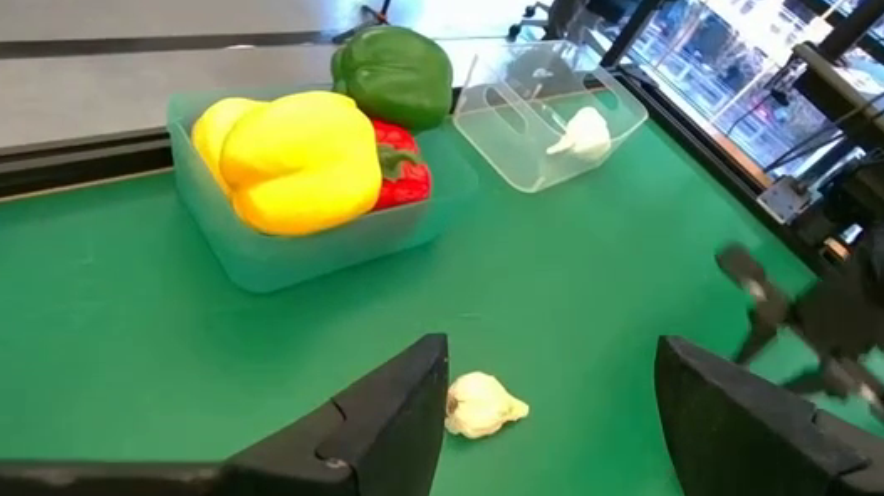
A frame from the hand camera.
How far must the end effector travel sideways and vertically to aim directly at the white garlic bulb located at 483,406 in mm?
left by 13 mm, then down by 143 mm
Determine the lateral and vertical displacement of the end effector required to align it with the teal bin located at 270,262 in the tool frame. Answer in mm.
left by 141 mm, then down by 53 mm
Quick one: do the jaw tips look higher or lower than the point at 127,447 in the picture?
higher
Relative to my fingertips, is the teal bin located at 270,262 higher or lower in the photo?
higher
